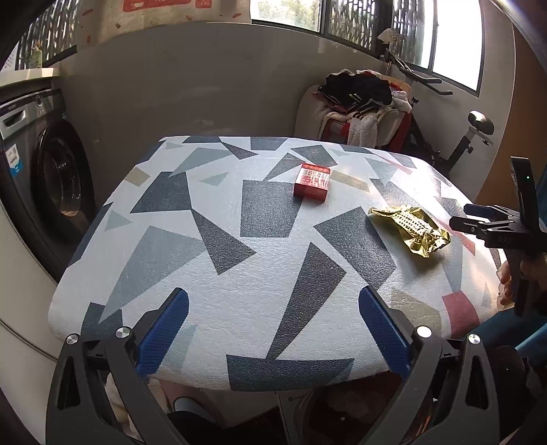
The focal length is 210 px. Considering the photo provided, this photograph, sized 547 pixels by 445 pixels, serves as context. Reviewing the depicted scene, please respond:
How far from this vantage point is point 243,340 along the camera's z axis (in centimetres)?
17.4

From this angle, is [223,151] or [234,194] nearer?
[234,194]

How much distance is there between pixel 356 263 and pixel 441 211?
309mm

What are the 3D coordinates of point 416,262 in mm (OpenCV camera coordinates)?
(212, 51, 253)

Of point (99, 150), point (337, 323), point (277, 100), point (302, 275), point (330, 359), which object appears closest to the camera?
point (330, 359)

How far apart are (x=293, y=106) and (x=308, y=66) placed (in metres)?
0.30

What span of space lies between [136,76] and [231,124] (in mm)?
619

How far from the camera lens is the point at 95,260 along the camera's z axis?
0.21 meters

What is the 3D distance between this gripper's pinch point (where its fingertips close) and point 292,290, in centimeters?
9.7

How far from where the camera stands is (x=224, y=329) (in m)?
0.18

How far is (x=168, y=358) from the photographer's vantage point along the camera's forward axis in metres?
0.15

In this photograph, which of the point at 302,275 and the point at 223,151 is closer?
the point at 302,275

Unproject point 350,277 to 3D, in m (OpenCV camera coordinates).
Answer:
(0.093, 0.060, 0.234)

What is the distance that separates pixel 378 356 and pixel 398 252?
0.16m

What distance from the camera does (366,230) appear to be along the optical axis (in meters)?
0.30

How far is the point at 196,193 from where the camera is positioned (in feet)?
1.11

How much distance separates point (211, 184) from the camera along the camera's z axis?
363 millimetres

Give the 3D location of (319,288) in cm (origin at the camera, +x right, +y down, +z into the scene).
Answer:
(5.3, 6.7, 22.2)

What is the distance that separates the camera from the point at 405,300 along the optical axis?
8.18 inches

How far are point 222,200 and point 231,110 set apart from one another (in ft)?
3.10

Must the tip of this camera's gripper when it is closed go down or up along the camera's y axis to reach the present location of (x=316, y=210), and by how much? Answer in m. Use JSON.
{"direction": "up", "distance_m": 0.061}

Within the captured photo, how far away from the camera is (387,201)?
0.36 m

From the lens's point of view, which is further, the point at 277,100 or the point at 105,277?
the point at 277,100

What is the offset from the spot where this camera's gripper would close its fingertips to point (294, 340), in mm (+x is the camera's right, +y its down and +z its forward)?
(21, 71, 47)

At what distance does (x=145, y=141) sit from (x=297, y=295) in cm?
109.9

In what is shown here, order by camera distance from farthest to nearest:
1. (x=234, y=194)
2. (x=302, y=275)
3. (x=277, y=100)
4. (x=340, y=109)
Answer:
(x=277, y=100), (x=340, y=109), (x=234, y=194), (x=302, y=275)

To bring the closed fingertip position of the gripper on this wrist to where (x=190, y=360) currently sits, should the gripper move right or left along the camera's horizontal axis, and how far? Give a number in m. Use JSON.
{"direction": "left", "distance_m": 0.074}
